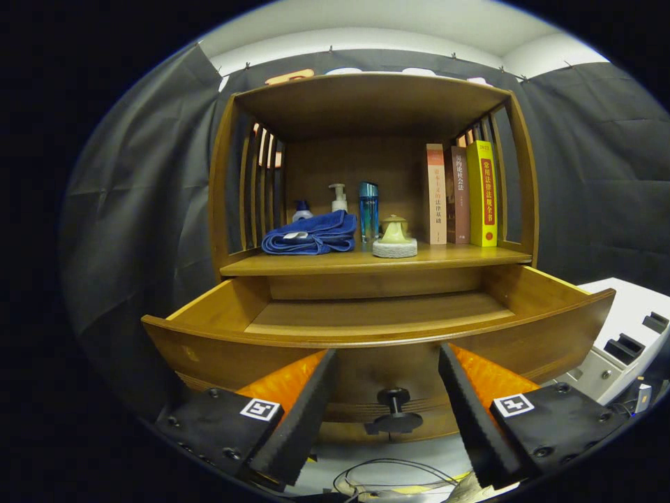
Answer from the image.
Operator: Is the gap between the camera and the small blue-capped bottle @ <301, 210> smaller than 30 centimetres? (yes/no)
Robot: No.
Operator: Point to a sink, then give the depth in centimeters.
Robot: I don't see any sink in this image.
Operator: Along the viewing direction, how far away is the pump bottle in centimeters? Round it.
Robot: 63 centimetres.
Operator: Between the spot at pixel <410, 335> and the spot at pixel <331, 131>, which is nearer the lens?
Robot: The spot at pixel <410, 335>.
